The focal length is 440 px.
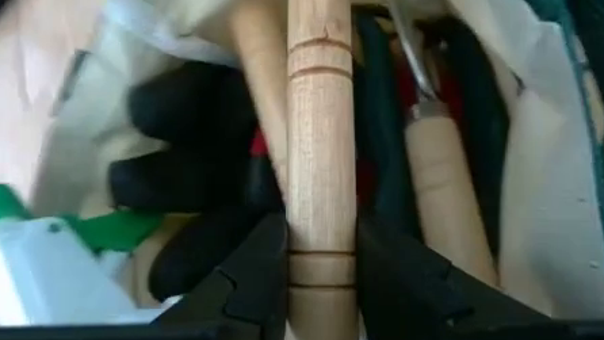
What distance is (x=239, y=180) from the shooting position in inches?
6.54

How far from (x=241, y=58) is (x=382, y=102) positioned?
0.161 ft

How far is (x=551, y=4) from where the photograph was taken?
0.079 m

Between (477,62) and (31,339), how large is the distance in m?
0.138

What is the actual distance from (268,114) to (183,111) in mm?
40

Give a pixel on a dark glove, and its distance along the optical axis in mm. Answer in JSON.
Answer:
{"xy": [197, 174], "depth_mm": 162}

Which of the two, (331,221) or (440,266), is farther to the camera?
(331,221)

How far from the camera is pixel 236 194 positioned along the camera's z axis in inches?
6.56

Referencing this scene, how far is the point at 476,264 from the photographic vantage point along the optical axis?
0.119m

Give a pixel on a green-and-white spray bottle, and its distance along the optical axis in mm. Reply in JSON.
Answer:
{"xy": [39, 256], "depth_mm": 124}

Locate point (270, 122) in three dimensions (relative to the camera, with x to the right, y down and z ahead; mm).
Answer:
(-10, -15, 136)

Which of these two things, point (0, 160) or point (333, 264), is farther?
point (0, 160)

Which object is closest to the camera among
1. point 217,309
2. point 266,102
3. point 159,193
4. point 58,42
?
point 217,309

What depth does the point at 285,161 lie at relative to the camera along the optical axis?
0.430 ft

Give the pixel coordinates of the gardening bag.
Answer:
(541, 160)

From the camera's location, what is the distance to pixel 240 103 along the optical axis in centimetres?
16.6

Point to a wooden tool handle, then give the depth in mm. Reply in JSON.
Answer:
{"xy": [320, 134], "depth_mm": 102}

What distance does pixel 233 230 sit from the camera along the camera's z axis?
158 millimetres

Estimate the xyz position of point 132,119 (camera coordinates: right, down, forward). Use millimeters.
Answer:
(-62, -18, 155)

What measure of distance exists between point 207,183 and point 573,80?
120mm

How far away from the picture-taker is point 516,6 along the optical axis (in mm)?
84
